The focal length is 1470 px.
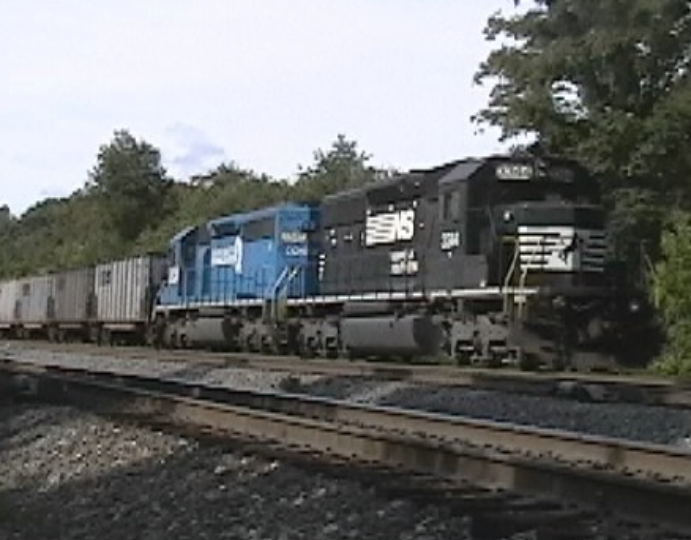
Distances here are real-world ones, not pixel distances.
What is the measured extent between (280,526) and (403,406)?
925cm

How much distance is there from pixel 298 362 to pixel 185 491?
51.5ft

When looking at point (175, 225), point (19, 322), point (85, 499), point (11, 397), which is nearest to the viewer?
point (85, 499)

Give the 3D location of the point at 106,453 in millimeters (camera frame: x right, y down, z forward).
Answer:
(-2045, 1572, 12567)

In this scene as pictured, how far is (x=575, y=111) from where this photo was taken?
36358mm

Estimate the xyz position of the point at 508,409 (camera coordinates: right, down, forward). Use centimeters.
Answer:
(180, 154, 1617)

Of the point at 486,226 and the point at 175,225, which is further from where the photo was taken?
the point at 175,225

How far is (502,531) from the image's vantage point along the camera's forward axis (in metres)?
7.57

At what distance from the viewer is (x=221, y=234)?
36473 millimetres

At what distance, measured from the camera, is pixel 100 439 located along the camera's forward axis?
13.6 m

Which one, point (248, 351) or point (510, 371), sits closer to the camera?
point (510, 371)

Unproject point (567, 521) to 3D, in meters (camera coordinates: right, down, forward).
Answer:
(1.17, 1.33, 7.80)

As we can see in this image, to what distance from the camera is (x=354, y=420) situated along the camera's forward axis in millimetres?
14757

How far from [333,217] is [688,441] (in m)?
17.4

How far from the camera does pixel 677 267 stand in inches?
1010

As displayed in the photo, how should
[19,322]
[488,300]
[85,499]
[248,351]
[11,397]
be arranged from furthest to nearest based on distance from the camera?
1. [19,322]
2. [248,351]
3. [488,300]
4. [11,397]
5. [85,499]

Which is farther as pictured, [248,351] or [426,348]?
[248,351]

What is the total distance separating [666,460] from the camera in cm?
1008

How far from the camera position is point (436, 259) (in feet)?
79.5

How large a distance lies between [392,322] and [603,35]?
1356 centimetres

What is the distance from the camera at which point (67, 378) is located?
2077 centimetres

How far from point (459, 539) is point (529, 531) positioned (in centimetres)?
36

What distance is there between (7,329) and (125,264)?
16271 millimetres
